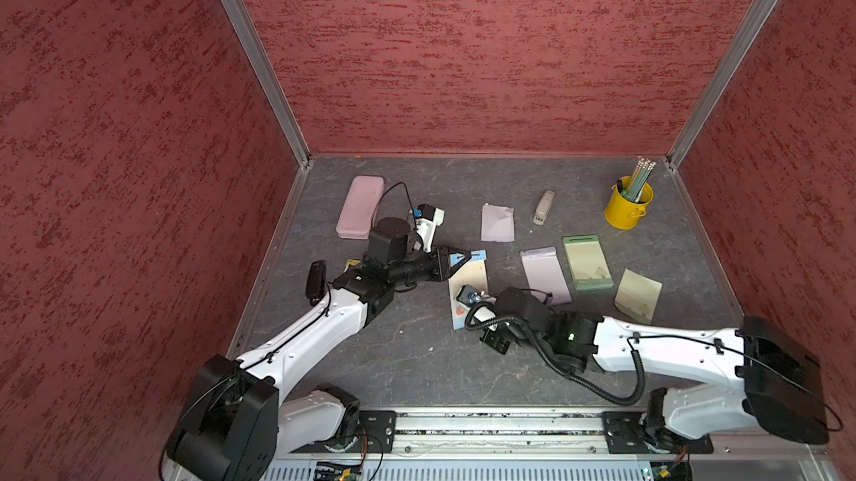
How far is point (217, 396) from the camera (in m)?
0.447
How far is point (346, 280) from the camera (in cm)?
61.6
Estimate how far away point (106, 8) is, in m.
0.595
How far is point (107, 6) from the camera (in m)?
0.600
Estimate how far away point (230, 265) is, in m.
0.907
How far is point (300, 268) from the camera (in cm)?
98.7
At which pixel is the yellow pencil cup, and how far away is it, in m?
(622, 213), 1.018 m
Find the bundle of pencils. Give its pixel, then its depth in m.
(643, 168), 0.979 m
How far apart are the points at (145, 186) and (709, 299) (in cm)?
119.6
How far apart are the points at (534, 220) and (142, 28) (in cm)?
91.4
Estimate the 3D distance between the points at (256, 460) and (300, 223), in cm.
72.4
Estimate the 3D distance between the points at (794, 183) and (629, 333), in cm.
57.5
